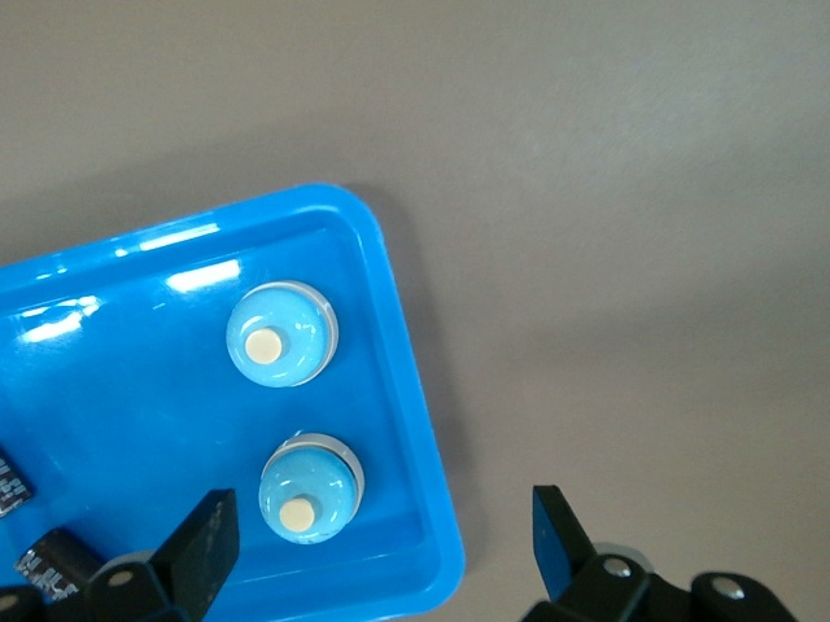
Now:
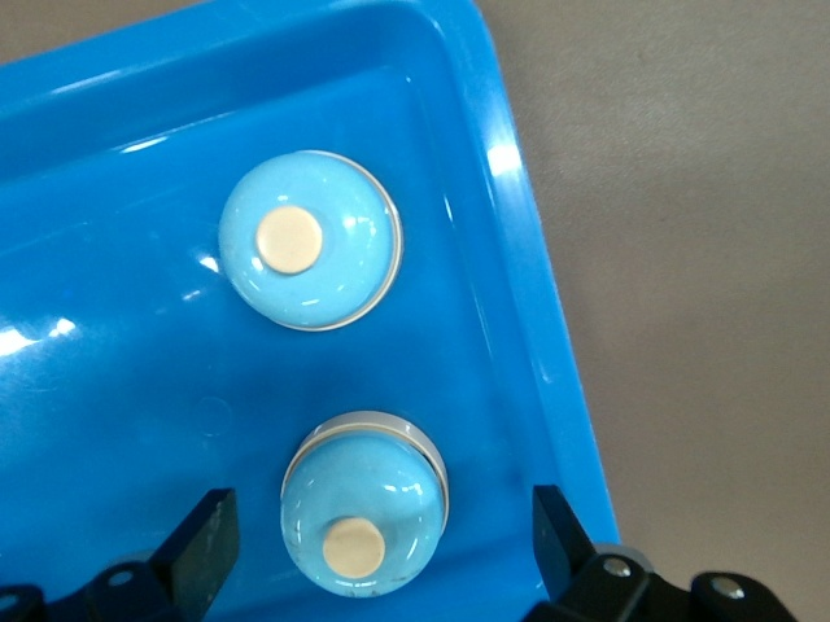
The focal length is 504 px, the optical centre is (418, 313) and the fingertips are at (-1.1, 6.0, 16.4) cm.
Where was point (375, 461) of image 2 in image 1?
[313, 466]
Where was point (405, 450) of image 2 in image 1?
[332, 459]
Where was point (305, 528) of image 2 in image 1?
[271, 502]
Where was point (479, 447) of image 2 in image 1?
[383, 456]
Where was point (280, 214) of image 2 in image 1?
[257, 333]
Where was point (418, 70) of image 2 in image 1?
[344, 234]
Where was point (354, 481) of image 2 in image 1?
[300, 477]
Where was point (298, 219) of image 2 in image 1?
[268, 335]
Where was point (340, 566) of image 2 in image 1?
[289, 525]
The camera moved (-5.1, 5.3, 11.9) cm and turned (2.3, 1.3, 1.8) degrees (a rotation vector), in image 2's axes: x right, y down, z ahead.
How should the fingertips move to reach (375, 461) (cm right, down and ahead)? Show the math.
Same point in image 1: (313, 466)
Lens distortion: small
Without the rotation = (313, 466) rotated by (-2.3, -1.3, -1.8) degrees = (305, 493)
Shift in x = 305 - 375 = -70 px
Pixels from centre = 305 - 418 = -113 px
Depth = (focal length * move right - pixels from centre * move ahead) / shift = (504 * (-5.1) - (-113) * 11.9) / (-70) = (-2570.4 - (-1344.7)) / (-70) = -1225.7 / (-70) = 17.5 cm
Right of the camera = (x - centre x) * depth / focal length = (375 - 418) * 17.5 / 504 = -1.5 cm
Down from the camera = (y - centre y) * depth / focal length = (461 - 313) * 17.5 / 504 = 5.1 cm
From the fingertips = (right, down, depth) - fingertips = (-1.5, 5.1, 17.5) - (-1.1, 6.0, 16.4) = (-0.4, -0.9, 1.1) cm
Between the fingers? maybe
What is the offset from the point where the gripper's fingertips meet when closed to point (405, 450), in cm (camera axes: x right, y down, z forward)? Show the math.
Same point in image 1: (332, 459)
Lens distortion: small
Without the rotation = (332, 459) rotated by (-2.3, -1.3, -1.8) degrees = (324, 485)
Shift in x = 324 - 405 = -81 px
Pixels from centre = 324 - 418 = -94 px
Depth = (focal length * move right - pixels from centre * move ahead) / shift = (504 * (-5.1) - (-94) * 11.9) / (-81) = (-2570.4 - (-1118.6)) / (-81) = -1451.8 / (-81) = 17.9 cm
Right of the camera = (x - centre x) * depth / focal length = (405 - 418) * 17.9 / 504 = -0.5 cm
Down from the camera = (y - centre y) * depth / focal length = (450 - 313) * 17.9 / 504 = 4.9 cm
From the fingertips = (right, down, depth) - fingertips = (-0.5, 4.9, 17.9) - (-1.1, 6.0, 16.4) = (0.6, -1.1, 1.5) cm
Between the fingers? no
